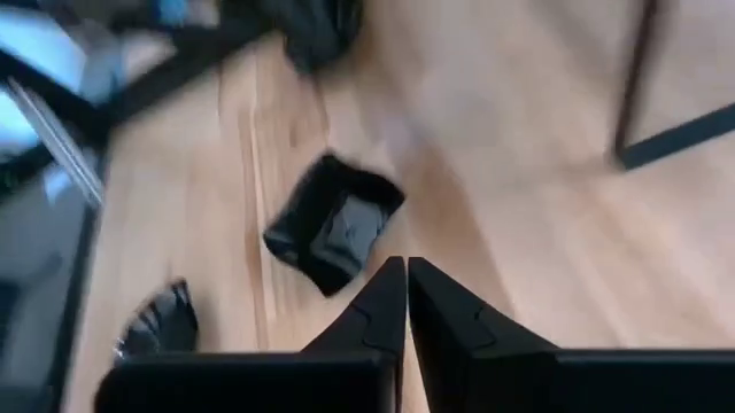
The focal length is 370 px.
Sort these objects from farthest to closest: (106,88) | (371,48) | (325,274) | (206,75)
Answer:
1. (106,88)
2. (206,75)
3. (371,48)
4. (325,274)

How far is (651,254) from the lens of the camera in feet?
0.669

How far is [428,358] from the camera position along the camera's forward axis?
0.080 meters

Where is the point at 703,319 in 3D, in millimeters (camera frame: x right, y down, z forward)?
(164, 56, 184)

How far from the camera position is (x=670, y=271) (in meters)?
0.198

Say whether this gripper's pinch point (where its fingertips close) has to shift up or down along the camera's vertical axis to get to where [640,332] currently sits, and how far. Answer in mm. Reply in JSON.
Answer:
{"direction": "down", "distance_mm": 47}

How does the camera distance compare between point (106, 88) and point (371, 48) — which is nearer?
point (371, 48)

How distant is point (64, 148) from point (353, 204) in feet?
1.378

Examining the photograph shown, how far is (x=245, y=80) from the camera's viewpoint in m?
0.436

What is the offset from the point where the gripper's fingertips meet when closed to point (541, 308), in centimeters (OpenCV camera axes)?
(8.6, 4.0, 10.6)

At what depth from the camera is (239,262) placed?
324 mm

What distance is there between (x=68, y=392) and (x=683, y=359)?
1.536ft

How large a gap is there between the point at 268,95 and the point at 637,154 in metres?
0.342

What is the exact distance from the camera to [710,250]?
0.636ft

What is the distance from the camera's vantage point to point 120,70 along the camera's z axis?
551 mm

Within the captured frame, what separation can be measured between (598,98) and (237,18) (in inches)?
15.69

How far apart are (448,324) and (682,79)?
0.267 meters

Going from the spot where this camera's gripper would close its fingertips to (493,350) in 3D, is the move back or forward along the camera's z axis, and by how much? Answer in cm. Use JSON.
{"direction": "back", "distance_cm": 5.3}

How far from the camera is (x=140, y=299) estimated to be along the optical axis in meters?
0.356

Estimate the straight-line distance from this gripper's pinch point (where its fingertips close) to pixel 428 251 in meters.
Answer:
0.151

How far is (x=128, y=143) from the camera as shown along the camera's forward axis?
48.9 cm

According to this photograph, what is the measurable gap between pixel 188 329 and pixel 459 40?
32.7 cm

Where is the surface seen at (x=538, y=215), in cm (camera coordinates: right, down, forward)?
(10.4, 0.5, 23.7)

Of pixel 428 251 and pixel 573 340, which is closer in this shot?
pixel 573 340

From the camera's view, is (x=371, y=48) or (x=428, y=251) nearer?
(x=428, y=251)

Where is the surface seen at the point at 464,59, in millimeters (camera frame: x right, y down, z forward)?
(76, -125, 314)

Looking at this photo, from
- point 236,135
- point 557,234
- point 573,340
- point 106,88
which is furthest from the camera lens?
point 106,88
